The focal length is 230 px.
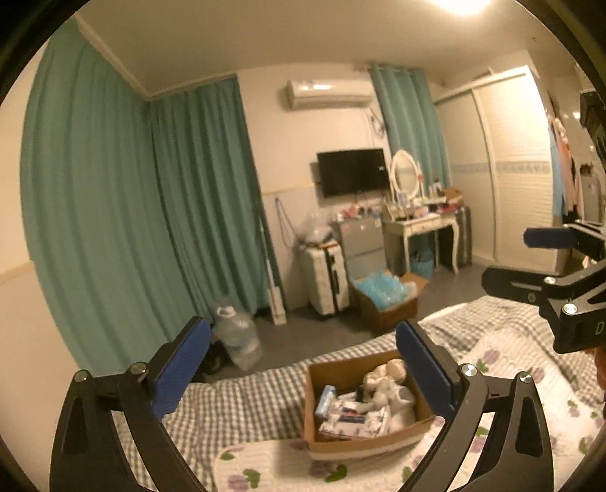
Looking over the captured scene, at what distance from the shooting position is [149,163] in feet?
5.209

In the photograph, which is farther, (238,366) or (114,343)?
(238,366)

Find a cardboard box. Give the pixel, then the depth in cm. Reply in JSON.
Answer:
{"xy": [371, 441], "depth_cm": 25.4}

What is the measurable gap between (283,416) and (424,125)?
2869 millimetres

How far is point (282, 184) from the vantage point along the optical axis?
2.020 m

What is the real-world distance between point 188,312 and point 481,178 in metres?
3.186

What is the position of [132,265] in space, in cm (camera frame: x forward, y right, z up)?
(113.1, -100.1, -6.6)

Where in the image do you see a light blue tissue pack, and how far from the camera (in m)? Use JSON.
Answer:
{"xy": [325, 400], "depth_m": 0.388}

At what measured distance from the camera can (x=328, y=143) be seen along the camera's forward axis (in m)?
2.008

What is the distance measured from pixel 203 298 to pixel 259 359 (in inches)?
33.77

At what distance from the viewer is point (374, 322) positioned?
1622 millimetres

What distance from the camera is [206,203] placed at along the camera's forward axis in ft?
6.325

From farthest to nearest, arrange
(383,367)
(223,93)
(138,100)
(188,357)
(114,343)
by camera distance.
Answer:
(223,93) > (138,100) > (114,343) > (383,367) > (188,357)

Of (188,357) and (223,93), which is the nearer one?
(188,357)

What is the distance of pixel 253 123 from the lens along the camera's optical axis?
186.1 cm

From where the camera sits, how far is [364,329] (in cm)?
170.8

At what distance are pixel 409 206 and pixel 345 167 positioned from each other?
0.732 meters

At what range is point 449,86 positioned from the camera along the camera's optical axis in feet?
6.508

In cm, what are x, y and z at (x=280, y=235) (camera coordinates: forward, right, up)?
(210.5, -18.2, 17.3)

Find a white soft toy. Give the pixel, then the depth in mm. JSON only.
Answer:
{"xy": [388, 394], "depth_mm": 360}
